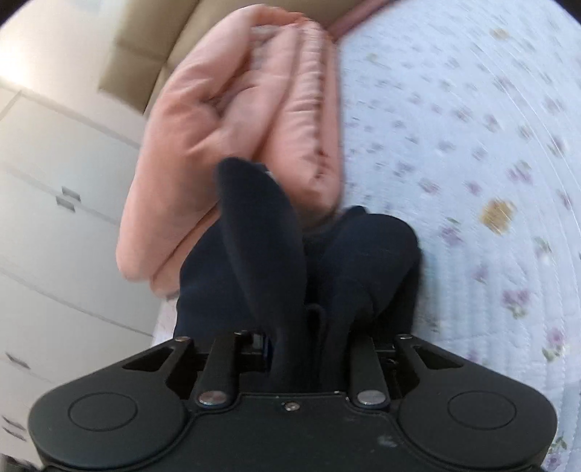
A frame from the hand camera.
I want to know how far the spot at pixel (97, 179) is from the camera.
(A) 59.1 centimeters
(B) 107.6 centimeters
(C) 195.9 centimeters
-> B
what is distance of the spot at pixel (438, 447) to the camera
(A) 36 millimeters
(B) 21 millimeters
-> A
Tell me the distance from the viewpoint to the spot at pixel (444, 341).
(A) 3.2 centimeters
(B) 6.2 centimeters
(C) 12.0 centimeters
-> C
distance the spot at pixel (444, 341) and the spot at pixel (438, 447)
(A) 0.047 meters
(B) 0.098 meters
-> B
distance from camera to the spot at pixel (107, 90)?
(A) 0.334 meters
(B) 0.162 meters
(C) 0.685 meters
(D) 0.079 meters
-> C
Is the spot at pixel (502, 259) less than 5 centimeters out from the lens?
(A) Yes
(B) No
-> B
